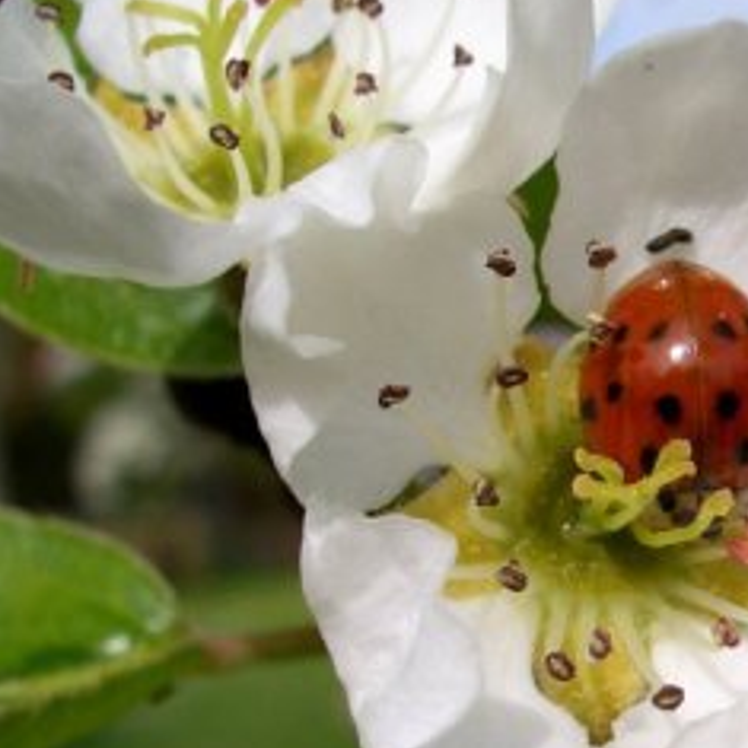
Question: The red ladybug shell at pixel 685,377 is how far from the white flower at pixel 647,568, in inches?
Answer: Approx. 0.3 inches

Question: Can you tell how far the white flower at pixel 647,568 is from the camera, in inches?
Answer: Approx. 3.5 inches

